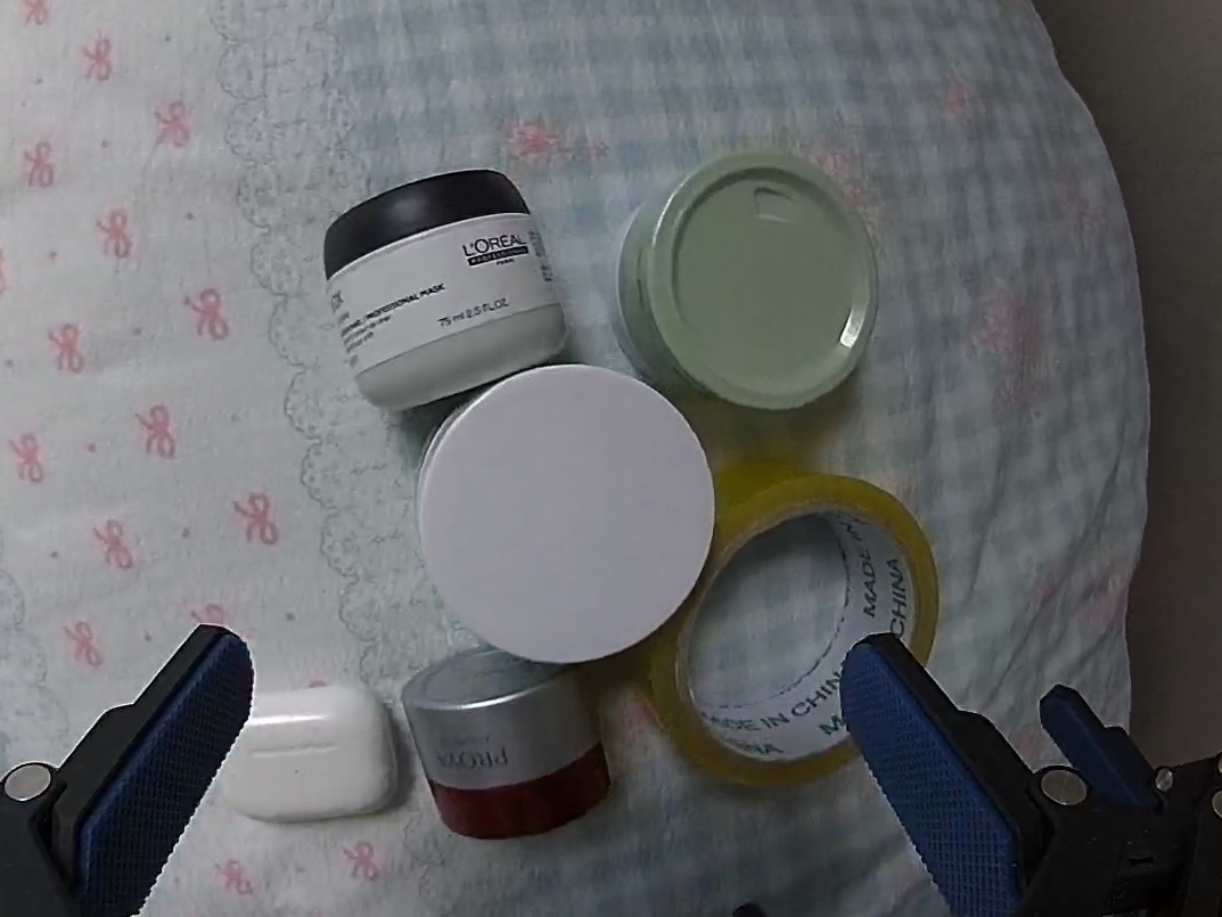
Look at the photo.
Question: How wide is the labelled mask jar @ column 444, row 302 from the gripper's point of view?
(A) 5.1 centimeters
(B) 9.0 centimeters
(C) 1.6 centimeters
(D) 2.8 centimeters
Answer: (A)

